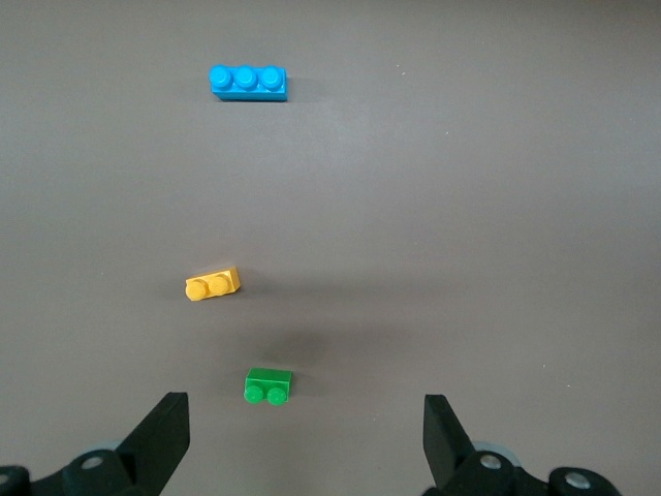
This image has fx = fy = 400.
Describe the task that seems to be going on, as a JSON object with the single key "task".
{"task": "The open gripper seems to be getting ready to pick up or sort toy bricks, though it isn't holding any yet"}

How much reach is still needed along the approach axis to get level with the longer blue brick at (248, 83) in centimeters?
around 36 centimetres

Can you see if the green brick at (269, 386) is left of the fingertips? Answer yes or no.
yes

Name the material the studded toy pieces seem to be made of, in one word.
Plastic

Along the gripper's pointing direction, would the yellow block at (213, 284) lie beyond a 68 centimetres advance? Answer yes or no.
no

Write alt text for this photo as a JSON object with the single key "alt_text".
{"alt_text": "Blue, yellow and green toy bricks spread out on a plain grey surface, with two black gripper fingers at the bottom of the view"}

